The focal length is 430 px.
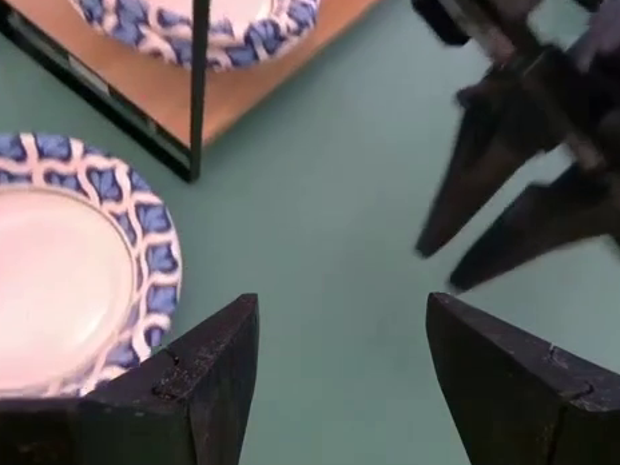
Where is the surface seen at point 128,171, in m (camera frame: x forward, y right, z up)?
(0.279, -0.117, 0.039)

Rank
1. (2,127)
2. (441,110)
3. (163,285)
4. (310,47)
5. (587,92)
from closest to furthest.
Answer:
1. (587,92)
2. (163,285)
3. (2,127)
4. (310,47)
5. (441,110)

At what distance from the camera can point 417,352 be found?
331 millimetres

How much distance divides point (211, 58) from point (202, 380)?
247 mm

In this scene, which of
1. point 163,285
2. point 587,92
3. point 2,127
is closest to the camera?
point 587,92

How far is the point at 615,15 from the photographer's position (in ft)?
0.594

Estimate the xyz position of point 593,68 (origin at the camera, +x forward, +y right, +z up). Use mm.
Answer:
(171, 112, 65)

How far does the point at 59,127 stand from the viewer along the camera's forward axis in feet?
1.074

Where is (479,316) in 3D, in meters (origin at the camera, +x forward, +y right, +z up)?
(0.091, 0.036, -0.018)

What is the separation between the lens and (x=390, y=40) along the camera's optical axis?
47.8 cm

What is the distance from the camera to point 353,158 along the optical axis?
1.294 feet

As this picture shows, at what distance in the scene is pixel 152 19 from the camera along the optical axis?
263 mm

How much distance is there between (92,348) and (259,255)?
128 mm

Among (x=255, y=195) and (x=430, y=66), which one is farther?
(x=430, y=66)

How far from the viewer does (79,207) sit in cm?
29.2

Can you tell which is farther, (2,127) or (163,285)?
(2,127)

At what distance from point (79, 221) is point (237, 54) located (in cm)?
15.3

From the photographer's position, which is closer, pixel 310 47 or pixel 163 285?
pixel 163 285

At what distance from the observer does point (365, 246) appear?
359 mm

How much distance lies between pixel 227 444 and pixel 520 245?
0.533ft

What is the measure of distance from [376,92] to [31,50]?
0.307 m

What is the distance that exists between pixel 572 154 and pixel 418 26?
37.6 cm

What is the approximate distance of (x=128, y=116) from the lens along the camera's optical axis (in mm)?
328
